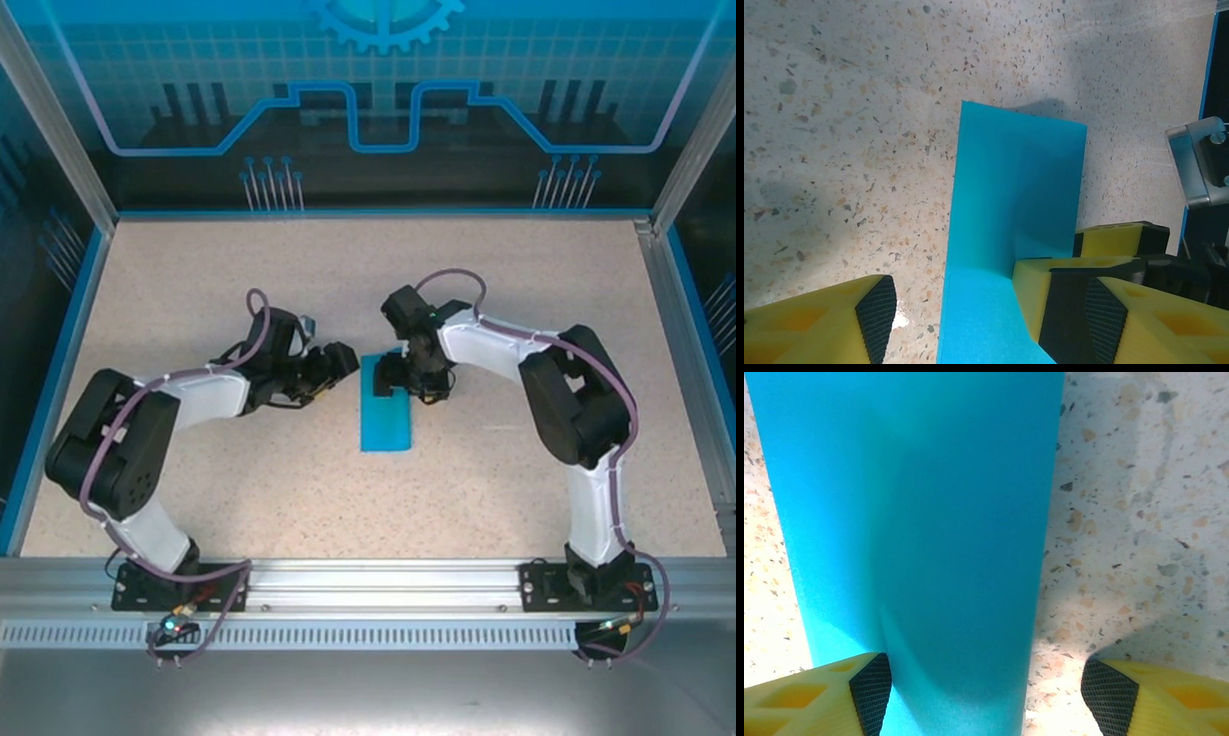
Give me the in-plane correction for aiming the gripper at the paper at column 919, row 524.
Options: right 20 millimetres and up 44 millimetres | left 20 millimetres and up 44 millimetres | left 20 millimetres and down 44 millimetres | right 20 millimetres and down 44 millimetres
left 20 millimetres and up 44 millimetres
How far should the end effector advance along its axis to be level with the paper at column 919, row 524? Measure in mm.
9 millimetres
